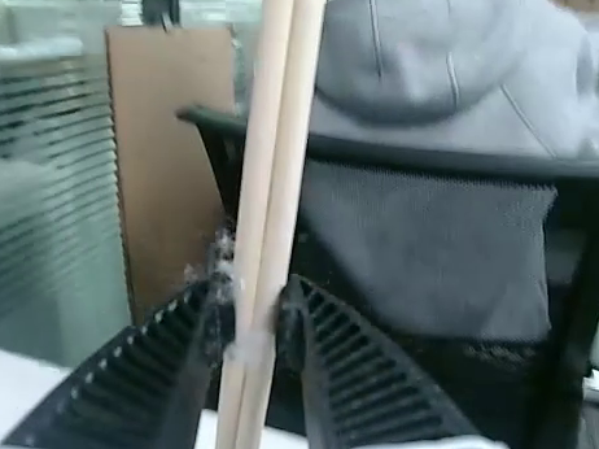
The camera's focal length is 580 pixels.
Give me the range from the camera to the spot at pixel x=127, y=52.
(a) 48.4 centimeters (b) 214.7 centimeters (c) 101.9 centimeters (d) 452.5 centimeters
c
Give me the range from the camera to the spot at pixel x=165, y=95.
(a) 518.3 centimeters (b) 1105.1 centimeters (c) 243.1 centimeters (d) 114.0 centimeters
d
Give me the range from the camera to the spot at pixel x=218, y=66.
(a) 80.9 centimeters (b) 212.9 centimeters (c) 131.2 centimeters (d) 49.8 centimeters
c
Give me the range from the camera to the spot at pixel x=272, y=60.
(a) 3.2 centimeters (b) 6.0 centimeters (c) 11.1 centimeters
c
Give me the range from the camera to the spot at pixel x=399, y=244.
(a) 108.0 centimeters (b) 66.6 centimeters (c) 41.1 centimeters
b
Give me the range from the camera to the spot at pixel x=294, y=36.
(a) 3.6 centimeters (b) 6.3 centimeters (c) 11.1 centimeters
c
